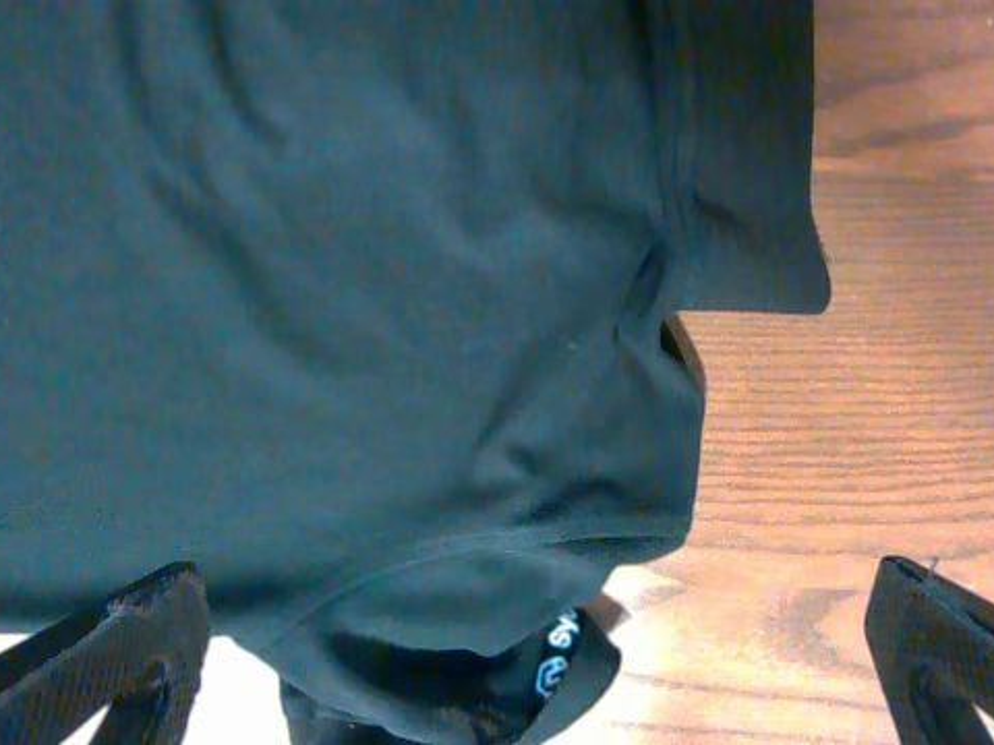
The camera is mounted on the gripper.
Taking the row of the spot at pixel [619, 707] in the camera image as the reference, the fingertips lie above it.
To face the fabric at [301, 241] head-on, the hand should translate 3.6 inches left and 0.3 inches up.
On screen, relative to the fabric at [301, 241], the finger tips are lower.
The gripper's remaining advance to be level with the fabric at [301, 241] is 7.5 inches.
